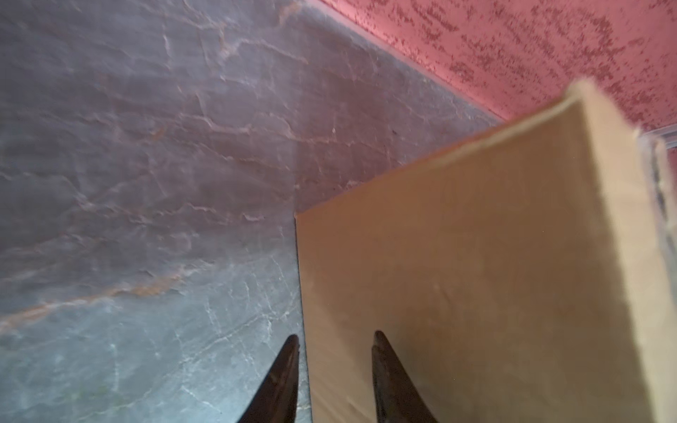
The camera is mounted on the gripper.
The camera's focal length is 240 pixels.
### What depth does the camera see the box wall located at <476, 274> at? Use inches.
2.7 inches

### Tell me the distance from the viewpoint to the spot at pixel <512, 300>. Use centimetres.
6.1 centimetres

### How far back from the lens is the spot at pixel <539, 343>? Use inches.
2.2 inches

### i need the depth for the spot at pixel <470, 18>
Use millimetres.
273 millimetres

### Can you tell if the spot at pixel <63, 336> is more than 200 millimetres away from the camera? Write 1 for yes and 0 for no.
0

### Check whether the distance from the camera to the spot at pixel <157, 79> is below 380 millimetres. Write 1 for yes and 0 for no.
1

